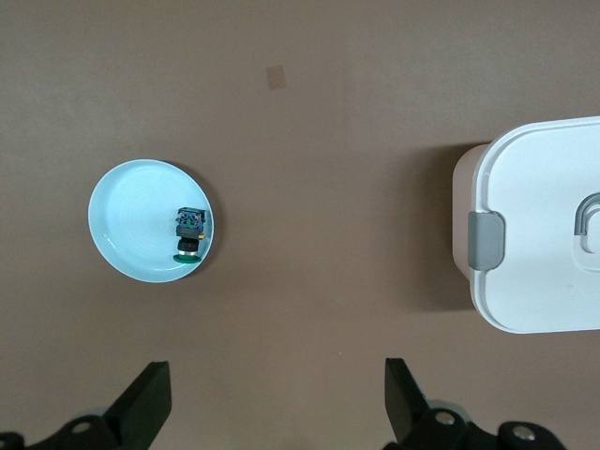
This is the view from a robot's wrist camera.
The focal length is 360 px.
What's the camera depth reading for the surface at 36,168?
20.9 inches

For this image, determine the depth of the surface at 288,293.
22.4 inches

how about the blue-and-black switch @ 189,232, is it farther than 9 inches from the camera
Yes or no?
yes

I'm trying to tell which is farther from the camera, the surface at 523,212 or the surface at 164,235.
the surface at 164,235

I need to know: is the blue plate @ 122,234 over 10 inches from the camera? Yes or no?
yes

